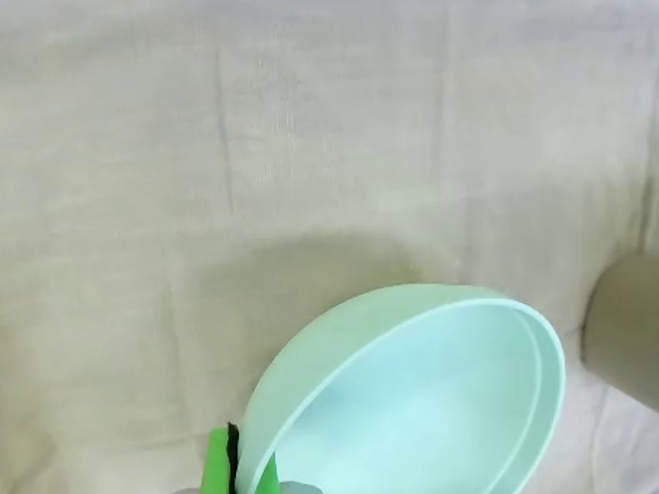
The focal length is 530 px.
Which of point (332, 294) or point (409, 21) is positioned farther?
point (332, 294)

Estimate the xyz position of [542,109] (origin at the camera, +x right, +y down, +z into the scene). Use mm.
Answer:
(84, -54, 192)

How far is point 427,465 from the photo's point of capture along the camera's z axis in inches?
7.17

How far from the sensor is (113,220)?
0.154 metres

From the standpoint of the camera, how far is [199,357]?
6.82 inches

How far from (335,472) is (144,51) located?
15.3cm

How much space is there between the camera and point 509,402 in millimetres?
175

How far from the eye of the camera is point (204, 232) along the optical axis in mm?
165

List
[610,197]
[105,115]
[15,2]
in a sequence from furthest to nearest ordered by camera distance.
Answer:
[610,197], [105,115], [15,2]

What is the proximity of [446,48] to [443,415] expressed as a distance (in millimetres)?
129

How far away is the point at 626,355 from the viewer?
208 millimetres

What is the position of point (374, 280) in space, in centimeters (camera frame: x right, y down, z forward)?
(1.6, 1.2, 18.9)

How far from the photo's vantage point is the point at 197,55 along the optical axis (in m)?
0.149

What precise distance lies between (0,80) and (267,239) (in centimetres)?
10.0

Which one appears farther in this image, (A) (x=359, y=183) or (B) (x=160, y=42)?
(A) (x=359, y=183)

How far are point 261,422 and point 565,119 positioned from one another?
0.538 ft

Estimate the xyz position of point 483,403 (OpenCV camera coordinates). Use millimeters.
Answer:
(56, 55, 178)

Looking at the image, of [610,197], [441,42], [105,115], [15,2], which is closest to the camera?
[15,2]

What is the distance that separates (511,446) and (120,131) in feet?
0.571

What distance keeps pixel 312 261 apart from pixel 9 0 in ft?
0.420

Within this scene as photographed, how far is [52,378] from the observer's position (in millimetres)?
158

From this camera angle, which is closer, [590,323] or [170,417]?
[170,417]

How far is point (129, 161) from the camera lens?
151 mm
